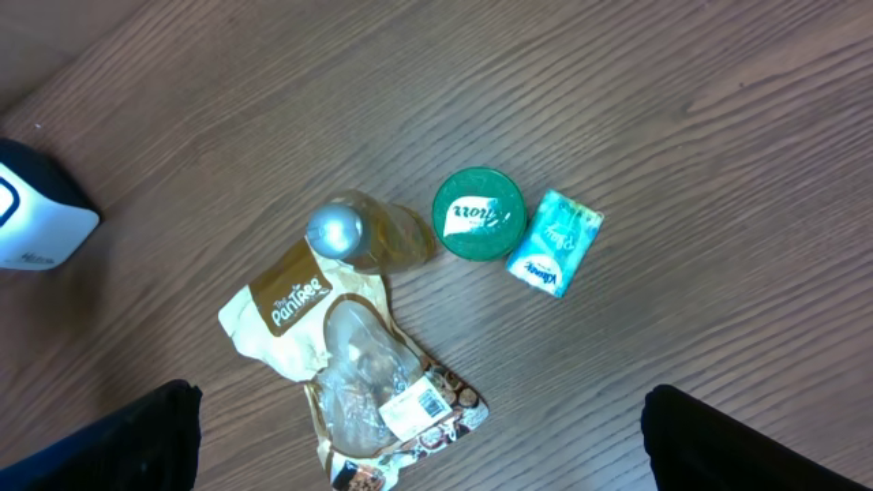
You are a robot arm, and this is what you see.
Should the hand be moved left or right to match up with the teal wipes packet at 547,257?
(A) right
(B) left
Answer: A
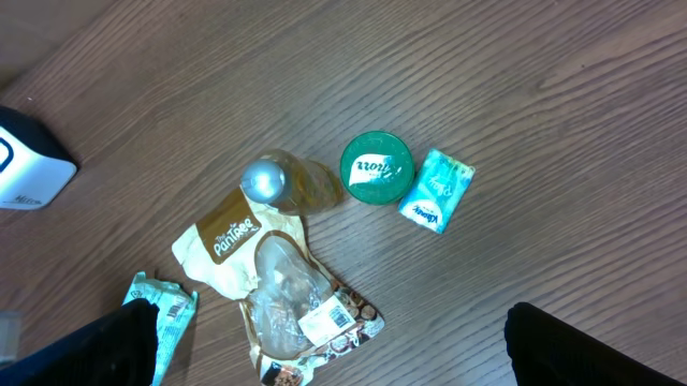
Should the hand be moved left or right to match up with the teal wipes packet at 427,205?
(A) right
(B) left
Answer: A
